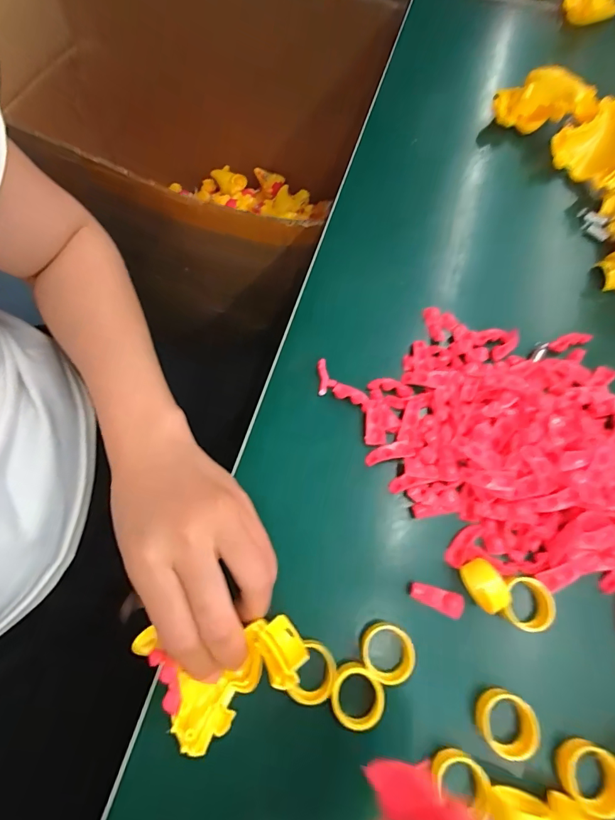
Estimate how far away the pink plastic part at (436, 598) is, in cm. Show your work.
Edge pixels: (409, 587), (464, 609)
Physical size ≈ 3.3 cm
Size in the image = √((464 - 409)² + (609 - 587)²) = 59 px
Focal length ≈ 410 px
Distance from the camera = focal length · physical size / size in the image = 410 · 3.3 / 59 = 22.9 cm
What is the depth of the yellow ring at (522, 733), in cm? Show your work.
Edge pixels: (507, 690), (507, 761)
Physical size ≈ 3.5 cm
Size in the image = 761 - 690 = 71 px
Distance from the camera = focal length · physical size / size in the image = 410 · 3.5 / 71 = 20.2 cm
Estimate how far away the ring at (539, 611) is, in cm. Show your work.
Edge pixels: (529, 576), (529, 632)
Physical size ≈ 3.0 cm
Size in the image = 632 - 576 = 56 px
Distance from the camera = focal length · physical size / size in the image = 410 · 3.0 / 56 = 22.0 cm
